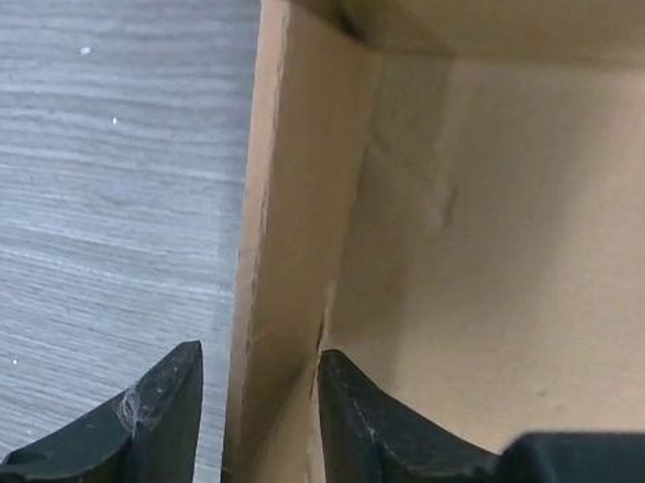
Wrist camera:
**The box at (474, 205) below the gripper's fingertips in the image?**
No.

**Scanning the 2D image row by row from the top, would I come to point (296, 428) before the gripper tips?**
No.

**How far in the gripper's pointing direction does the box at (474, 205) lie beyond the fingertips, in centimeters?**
Close to 2.2 centimeters.

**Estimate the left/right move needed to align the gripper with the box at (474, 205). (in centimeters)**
Close to 5.6 centimeters to the right.

